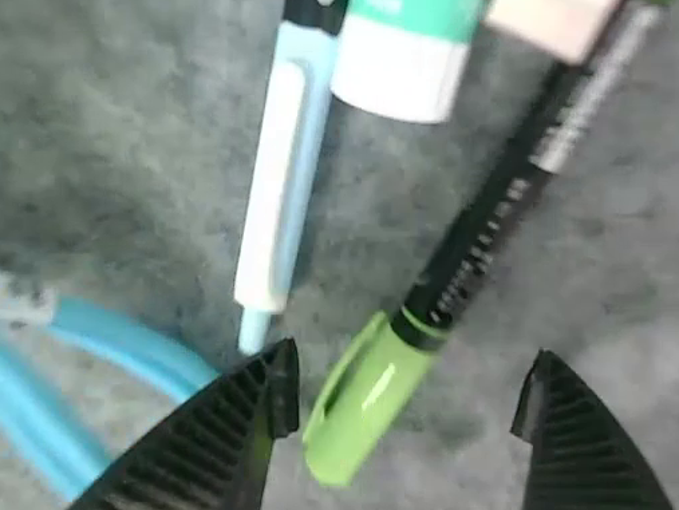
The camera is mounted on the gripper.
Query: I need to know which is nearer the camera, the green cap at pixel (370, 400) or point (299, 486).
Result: The green cap at pixel (370, 400).
